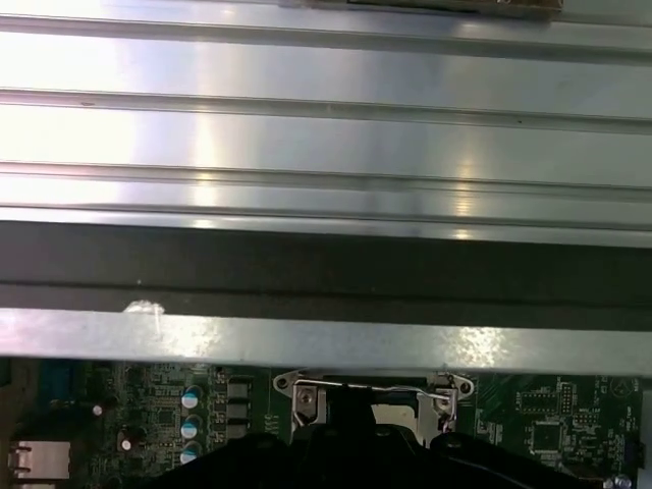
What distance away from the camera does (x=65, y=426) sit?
0.187 meters

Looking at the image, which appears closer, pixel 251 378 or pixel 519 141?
pixel 251 378

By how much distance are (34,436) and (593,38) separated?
35.7 cm

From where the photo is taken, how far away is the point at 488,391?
21.2cm

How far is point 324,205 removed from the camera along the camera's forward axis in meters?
0.230

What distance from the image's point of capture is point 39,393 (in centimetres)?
19.2

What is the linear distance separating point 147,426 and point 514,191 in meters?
0.239

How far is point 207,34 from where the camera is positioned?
222 mm

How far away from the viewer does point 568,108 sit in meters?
0.233

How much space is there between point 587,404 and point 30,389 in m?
0.281

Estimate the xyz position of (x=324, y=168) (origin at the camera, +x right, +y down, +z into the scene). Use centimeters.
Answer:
(-0.1, -4.6, 23.0)

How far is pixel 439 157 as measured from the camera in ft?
0.762

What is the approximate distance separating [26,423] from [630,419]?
0.999 feet

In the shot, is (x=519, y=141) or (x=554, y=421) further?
(x=519, y=141)

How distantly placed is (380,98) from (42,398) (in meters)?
0.235

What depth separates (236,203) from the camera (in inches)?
8.96

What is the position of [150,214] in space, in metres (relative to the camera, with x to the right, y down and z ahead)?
(-0.098, -0.020, 0.224)

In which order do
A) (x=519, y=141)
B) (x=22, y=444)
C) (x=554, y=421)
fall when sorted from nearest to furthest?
(x=22, y=444) < (x=554, y=421) < (x=519, y=141)

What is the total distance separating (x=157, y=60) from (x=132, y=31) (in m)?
0.020

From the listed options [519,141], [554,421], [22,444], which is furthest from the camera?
[519,141]

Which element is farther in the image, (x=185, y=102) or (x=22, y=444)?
(x=185, y=102)

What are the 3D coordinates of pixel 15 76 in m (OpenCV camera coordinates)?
(-0.166, -0.093, 0.214)

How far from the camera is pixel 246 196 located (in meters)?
0.228
